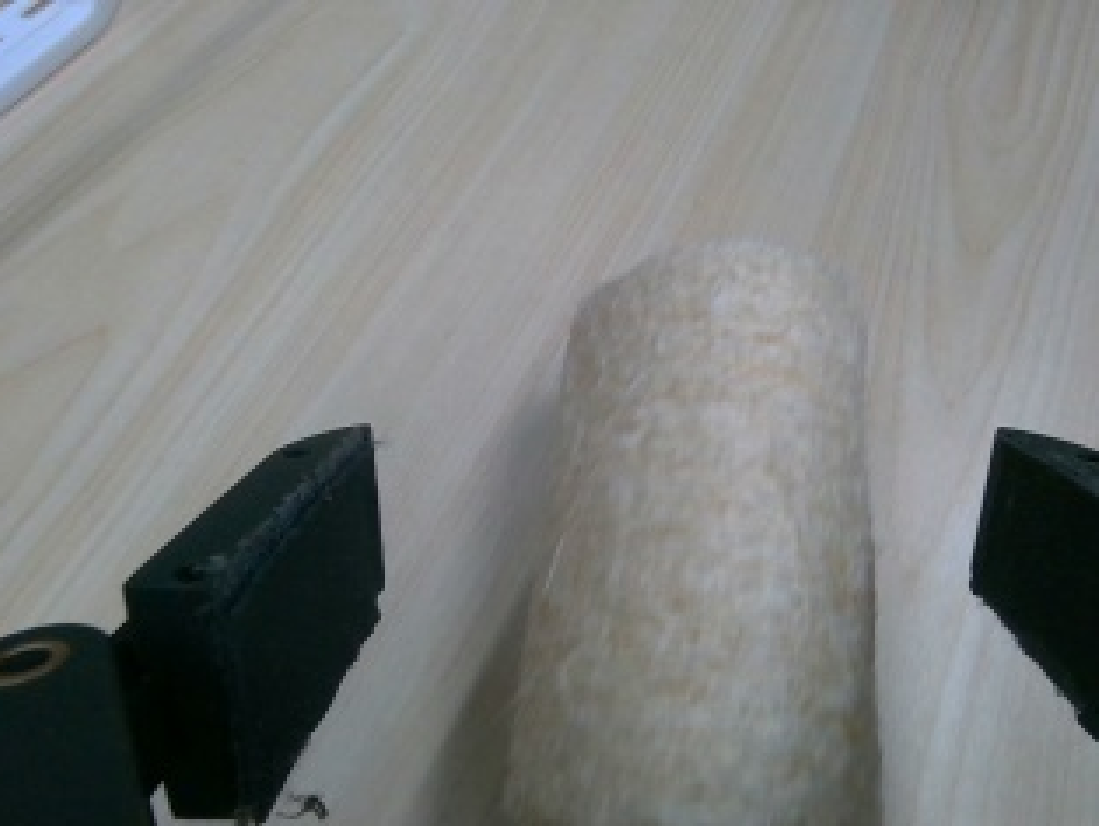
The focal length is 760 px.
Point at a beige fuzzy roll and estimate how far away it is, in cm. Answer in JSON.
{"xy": [698, 701], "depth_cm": 8.3}
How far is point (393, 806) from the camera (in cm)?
11.8
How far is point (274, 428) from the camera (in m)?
0.148
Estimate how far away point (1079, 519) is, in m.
0.078
